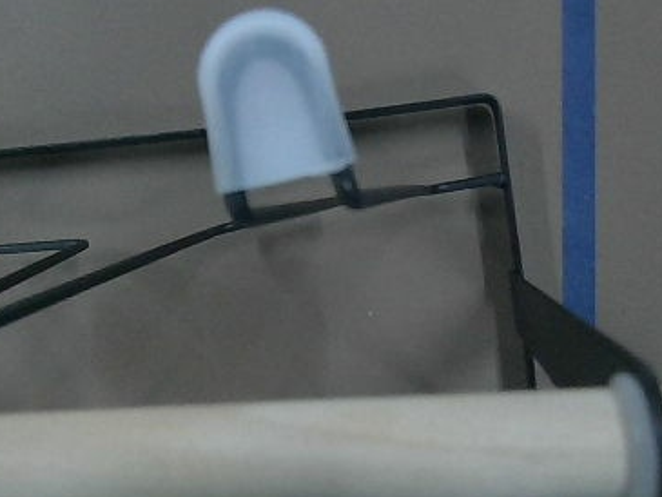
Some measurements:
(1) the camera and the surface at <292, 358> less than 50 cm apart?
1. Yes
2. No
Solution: 1
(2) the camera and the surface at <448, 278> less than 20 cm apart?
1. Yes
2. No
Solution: 2
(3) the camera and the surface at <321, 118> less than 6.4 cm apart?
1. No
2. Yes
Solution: 1
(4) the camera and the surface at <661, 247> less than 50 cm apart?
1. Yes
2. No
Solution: 1
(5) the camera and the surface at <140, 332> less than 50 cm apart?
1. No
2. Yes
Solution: 2
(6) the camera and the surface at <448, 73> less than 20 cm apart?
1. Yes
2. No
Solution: 2
